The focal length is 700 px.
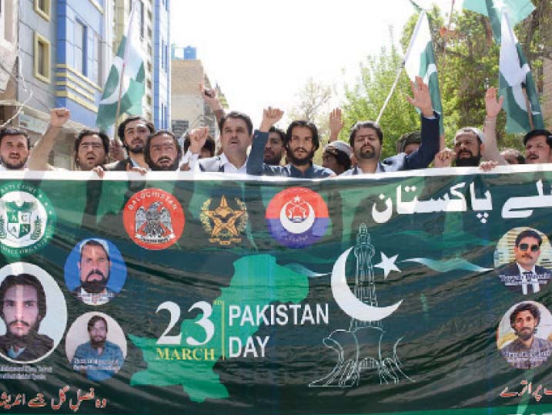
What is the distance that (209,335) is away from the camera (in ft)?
15.2

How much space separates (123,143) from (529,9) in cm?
434

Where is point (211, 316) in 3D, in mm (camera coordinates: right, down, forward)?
(-428, 721, 4652)

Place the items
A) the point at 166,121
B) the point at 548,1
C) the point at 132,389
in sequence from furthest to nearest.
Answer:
the point at 166,121 > the point at 548,1 > the point at 132,389

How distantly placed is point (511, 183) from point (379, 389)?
5.45 ft

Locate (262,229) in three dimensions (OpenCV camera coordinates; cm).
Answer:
(-9, 15, 476)

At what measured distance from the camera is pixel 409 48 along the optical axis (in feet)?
26.3

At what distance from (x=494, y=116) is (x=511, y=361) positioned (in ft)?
5.92

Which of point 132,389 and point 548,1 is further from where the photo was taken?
point 548,1

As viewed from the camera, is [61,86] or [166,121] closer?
[61,86]

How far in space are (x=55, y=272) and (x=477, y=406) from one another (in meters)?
2.91

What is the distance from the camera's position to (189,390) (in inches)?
179

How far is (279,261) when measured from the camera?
471cm

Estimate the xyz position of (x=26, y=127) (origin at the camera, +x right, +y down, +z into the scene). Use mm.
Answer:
(-6057, -1935, 17113)

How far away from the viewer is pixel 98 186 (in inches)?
189

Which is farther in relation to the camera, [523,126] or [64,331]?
[523,126]

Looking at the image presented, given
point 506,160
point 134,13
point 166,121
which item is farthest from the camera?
point 166,121

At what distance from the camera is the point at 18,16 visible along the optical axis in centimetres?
1673

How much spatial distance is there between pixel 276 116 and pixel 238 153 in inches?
26.7

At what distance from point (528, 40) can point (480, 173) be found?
47.7 ft

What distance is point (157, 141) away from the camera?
17.7 ft

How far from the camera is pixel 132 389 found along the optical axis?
4.56 m

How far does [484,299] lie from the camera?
15.3 feet
